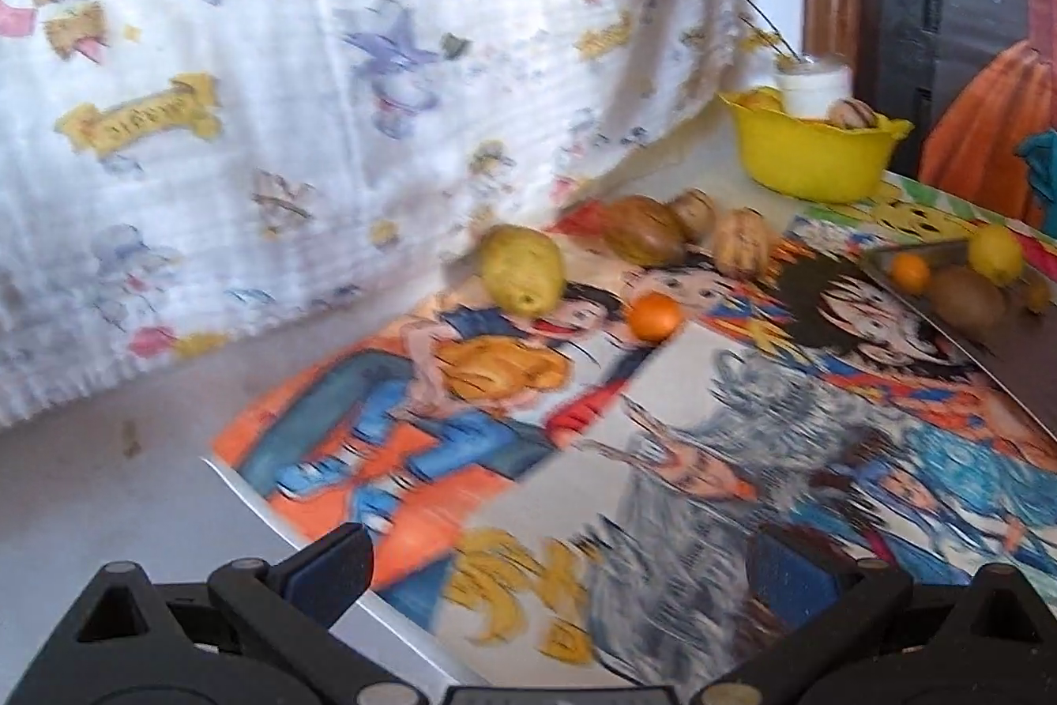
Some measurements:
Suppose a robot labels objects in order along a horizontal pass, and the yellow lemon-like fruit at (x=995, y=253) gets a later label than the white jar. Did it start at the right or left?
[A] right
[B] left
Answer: B
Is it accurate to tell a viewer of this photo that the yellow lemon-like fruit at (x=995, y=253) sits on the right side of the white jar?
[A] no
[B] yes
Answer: B
